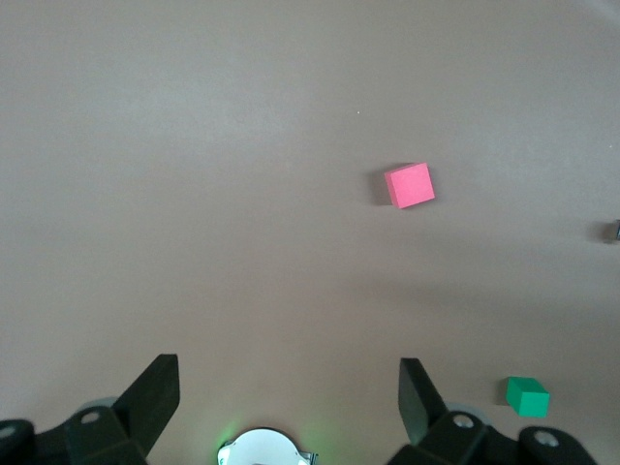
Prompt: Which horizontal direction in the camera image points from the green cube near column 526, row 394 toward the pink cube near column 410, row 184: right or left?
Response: left

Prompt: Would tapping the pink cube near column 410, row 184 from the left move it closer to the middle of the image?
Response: no

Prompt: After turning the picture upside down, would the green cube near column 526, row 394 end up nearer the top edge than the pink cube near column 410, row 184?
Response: yes

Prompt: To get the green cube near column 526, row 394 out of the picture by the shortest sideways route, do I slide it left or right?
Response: right

